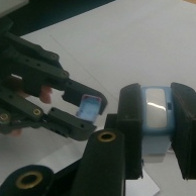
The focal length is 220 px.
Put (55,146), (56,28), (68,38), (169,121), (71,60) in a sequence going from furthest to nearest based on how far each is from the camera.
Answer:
(56,28) > (68,38) > (71,60) > (55,146) > (169,121)

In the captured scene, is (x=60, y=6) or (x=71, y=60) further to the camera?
(x=60, y=6)

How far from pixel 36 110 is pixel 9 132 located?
2.6cm

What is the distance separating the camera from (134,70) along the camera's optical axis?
0.329 meters

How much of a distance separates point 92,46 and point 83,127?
0.844ft

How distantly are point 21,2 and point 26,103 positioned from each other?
7.3 centimetres

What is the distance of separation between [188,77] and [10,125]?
22.3 cm

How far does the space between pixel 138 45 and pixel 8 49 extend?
9.45 inches

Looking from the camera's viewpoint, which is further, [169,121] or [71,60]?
[71,60]

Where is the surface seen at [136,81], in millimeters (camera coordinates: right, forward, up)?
(56, 308, 24)

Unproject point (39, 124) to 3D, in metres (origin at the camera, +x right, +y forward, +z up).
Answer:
(-0.044, 0.183, -0.021)

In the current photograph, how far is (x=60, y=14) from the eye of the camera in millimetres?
904

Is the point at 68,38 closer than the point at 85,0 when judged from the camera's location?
Yes

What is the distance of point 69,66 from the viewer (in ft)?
1.243

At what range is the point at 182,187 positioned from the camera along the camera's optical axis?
188mm

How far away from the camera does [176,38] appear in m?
0.363

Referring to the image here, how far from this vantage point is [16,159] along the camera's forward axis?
0.867 feet

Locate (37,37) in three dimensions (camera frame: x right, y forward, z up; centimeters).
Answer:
(-12.4, 48.6, 12.7)

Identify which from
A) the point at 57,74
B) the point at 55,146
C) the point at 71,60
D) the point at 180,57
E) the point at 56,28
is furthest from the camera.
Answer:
the point at 56,28

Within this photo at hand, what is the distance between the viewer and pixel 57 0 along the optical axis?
0.874 metres

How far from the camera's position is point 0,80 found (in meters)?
0.195

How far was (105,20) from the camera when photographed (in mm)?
478

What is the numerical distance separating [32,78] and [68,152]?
91 millimetres
